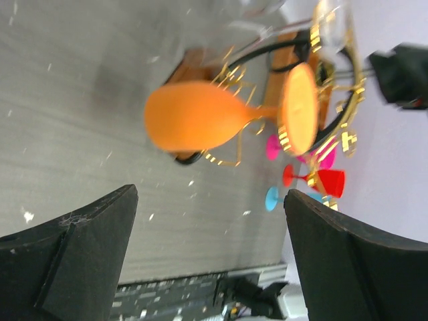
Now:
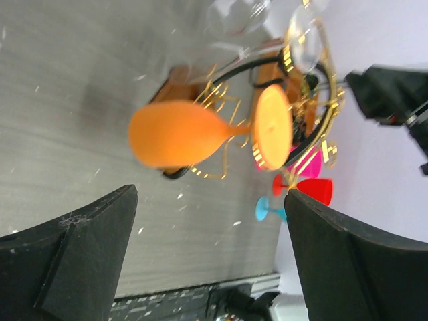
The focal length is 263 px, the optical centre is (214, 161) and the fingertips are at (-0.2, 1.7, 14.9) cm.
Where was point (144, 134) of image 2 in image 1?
[160, 115]
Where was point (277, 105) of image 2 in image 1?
[304, 86]
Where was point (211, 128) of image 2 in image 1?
[231, 110]
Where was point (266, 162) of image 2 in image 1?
[293, 146]
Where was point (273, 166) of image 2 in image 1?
[299, 150]
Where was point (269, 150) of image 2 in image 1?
[296, 134]
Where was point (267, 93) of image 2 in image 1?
[295, 73]
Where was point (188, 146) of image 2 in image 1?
[207, 129]
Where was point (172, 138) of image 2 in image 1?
[190, 119]
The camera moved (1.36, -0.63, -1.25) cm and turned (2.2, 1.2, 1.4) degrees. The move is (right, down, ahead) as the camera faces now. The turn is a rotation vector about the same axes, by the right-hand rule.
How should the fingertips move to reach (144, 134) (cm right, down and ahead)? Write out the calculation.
In image 1: (160, 115)
Lens distortion: small
With the camera's turn undone = (160, 115) rotated by (-2.2, -1.2, -1.4) degrees = (154, 127)
Shift in x = 154 − 144 = 10 px
Pixels from centre = 154 − 214 = -60 px
Depth = (focal length × move right − pixels from centre × move ahead) / shift = (263 × 1.36 − (-60) × (-1.25)) / 10 = (357.68 − 75) / 10 = 282.68 / 10 = 28.3 cm
Right of the camera = (x − centre x) × depth / focal length = (144 − 214) × 28.3 / 263 = -7.5 cm
Down from the camera = (y − centre y) × depth / focal length = (134 − 161) × 28.3 / 263 = -2.9 cm
Offset = (right, down, depth) − fingertips = (-7.5, -2.9, 28.3) − (-0.2, 1.7, 14.9) = (-7.3, -4.6, 13.4) cm
Would the fingertips close on that exact spot? no
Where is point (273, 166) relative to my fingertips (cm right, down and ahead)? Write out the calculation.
In image 1: (299, 150)
Lens distortion: small
With the camera's turn undone = (299, 150) rotated by (-2.2, -1.2, -1.4) degrees = (293, 158)
Shift in x = 293 − 273 = 20 px
Pixels from centre = 293 − 214 = 79 px
Depth = (focal length × move right − pixels from centre × move ahead) / shift = (263 × 1.36 − 79 × (-1.25)) / 20 = (357.68 − (-98.75)) / 20 = 456.43 / 20 = 22.8 cm
Right of the camera = (x − centre x) × depth / focal length = (273 − 214) × 22.8 / 263 = 5.1 cm
Down from the camera = (y − centre y) × depth / focal length = (166 − 161) × 22.8 / 263 = 0.4 cm
Offset = (right, down, depth) − fingertips = (5.1, 0.4, 22.8) − (-0.2, 1.7, 14.9) = (5.3, -1.3, 7.9) cm
Would the fingertips close on that exact spot? no
